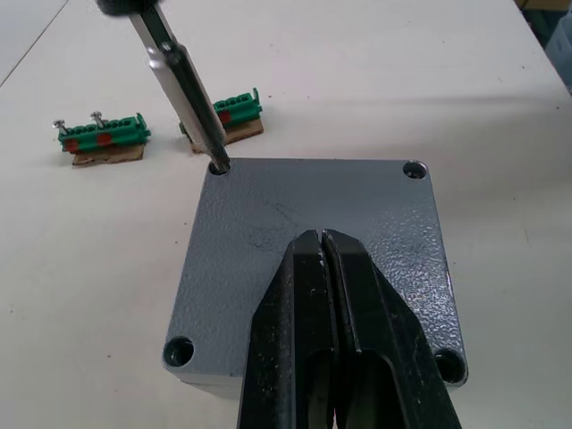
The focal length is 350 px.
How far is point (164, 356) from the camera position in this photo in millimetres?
88

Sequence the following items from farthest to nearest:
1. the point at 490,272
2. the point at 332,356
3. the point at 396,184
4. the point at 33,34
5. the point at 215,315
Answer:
the point at 33,34 → the point at 490,272 → the point at 396,184 → the point at 215,315 → the point at 332,356

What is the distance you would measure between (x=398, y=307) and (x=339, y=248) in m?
0.024

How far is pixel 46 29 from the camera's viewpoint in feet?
0.951

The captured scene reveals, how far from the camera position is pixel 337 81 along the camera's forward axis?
0.231 meters

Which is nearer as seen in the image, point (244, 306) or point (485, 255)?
point (244, 306)

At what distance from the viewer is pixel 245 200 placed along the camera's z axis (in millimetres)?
114

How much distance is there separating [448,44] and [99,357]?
0.922ft

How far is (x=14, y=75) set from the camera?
0.836 ft

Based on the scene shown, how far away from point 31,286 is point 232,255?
0.391ft

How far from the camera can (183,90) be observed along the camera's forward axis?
97 mm

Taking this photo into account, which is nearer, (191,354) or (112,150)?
(191,354)

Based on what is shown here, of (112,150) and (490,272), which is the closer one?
(490,272)

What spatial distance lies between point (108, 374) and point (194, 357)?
73mm

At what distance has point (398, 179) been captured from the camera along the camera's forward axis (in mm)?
116

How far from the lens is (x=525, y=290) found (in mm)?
149

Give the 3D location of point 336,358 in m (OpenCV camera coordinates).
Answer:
(0.009, 0.026, 0.061)

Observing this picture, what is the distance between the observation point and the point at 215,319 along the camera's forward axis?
0.304ft

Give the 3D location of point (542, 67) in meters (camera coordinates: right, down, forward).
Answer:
(0.169, -0.096, 0.230)

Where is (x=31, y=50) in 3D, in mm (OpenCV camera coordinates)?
(-199, -127, 271)

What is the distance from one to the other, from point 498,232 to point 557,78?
134 mm

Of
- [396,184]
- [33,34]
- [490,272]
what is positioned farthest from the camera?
[33,34]

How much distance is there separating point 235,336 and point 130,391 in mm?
74
